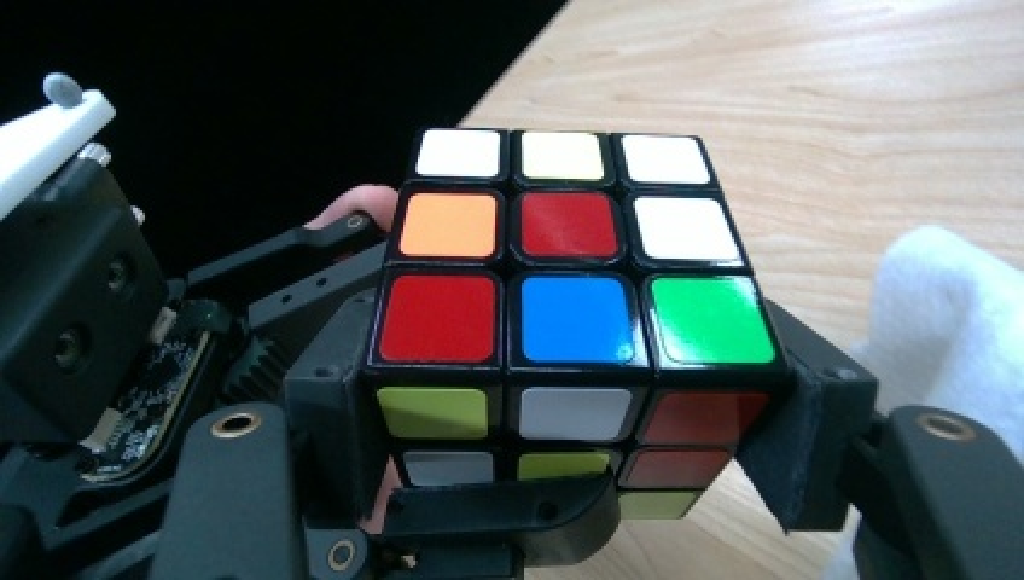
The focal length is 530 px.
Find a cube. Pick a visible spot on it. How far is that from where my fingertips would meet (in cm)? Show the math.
Where the fingertips would meet: at (552, 320), depth ≈ 11.2 cm
Cube: at (568, 228), depth ≈ 8.3 cm
Ahead = object depth - fingertip depth = 8.3 - 11.2 = -2.9 cm
Right of the fingertips ≈ 0.0 cm
Down from the fingertips ≈ -1.6 cm
Straight-line distance = sqrt(ahead^2 + right^2 + down^2) = sqrt((-2.9)^2 + 0.0^2 + (-1.6)^2) = 3.3 cm
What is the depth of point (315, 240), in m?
0.15
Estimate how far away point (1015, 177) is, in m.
0.18
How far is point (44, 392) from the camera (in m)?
0.09
